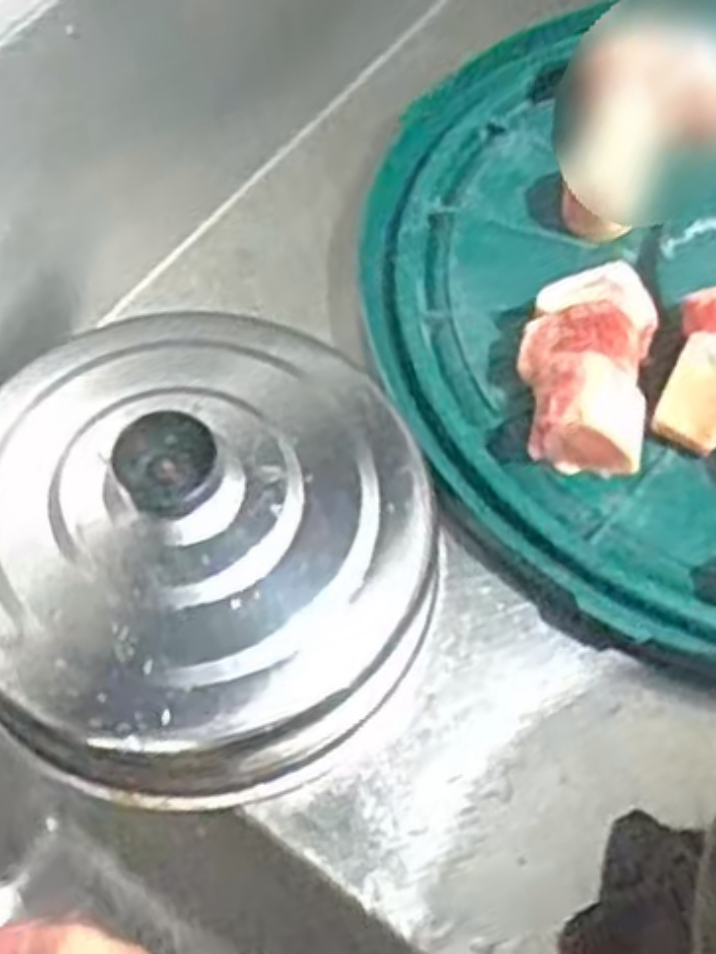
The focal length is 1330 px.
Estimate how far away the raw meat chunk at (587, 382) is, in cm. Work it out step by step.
Endpoints: (596, 267), (570, 475)
Real size ≈ 9.8 cm
Size in pixels = √((596 - 570)² + (475 - 267)²) = 210 px
Distance = focal length × real size / size in pixels = 1330 × 9.8 / 210 = 62.1 cm
